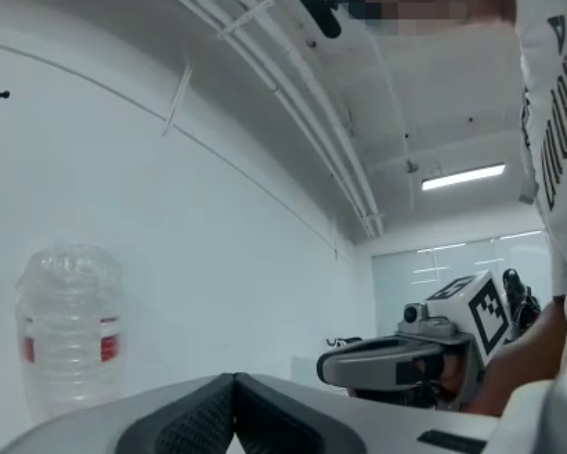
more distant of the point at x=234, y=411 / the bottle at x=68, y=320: the bottle at x=68, y=320
